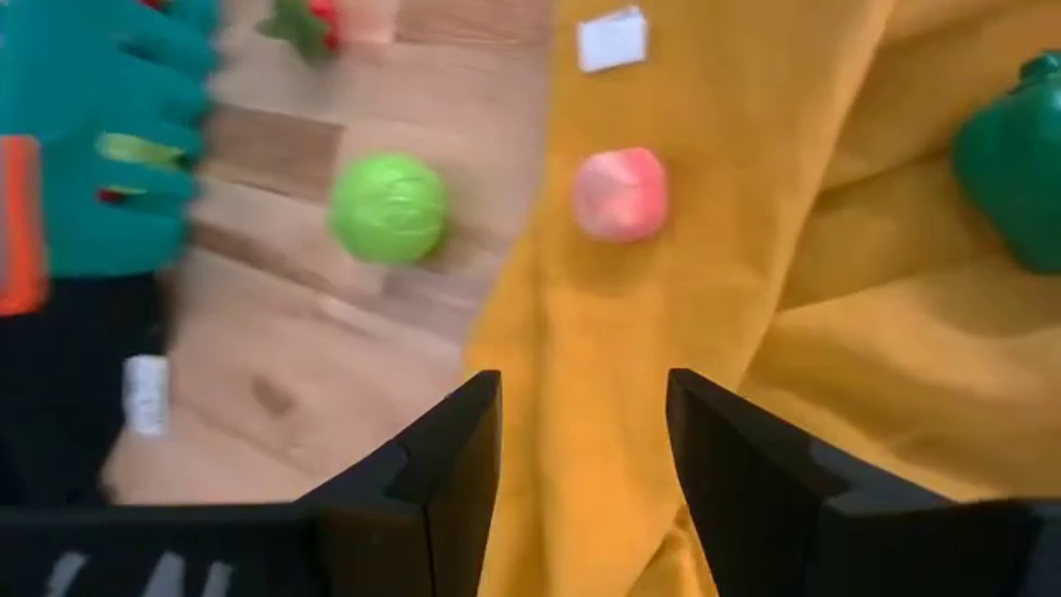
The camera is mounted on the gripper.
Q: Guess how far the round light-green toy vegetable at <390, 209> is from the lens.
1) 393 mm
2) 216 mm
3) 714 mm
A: 2
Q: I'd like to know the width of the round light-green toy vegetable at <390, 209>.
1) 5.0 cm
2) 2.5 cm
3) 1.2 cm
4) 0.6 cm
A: 1
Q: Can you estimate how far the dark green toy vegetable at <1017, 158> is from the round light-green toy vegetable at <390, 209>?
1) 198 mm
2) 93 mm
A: 1
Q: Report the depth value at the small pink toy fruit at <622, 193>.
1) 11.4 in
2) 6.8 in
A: 2
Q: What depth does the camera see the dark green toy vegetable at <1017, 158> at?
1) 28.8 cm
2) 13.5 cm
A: 2
